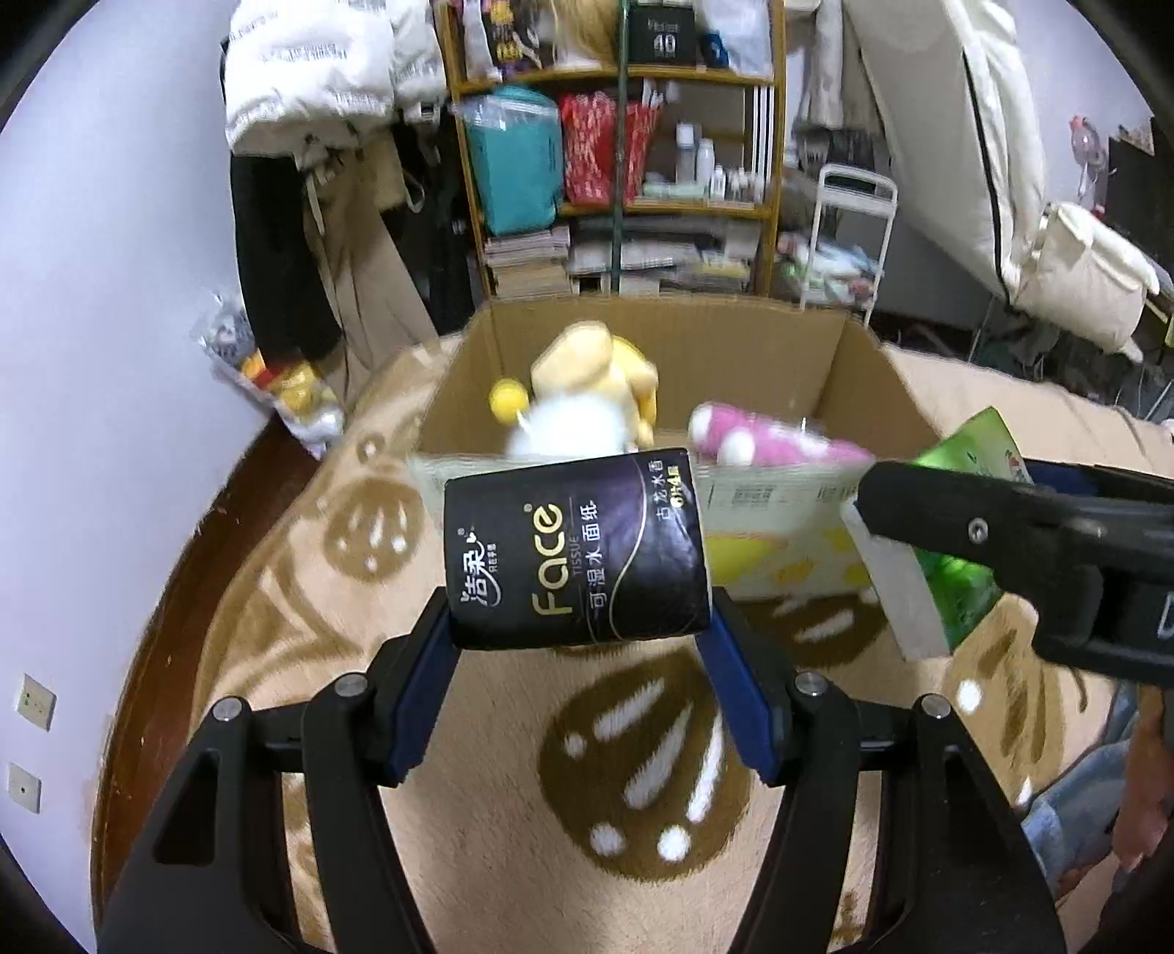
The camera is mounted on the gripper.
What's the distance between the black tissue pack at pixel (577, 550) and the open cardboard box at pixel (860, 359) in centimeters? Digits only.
23.8
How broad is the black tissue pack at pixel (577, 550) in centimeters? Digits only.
4.4
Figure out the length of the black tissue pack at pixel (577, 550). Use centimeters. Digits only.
6.2
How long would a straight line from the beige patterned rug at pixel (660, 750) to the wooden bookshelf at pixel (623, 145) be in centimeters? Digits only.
93.2
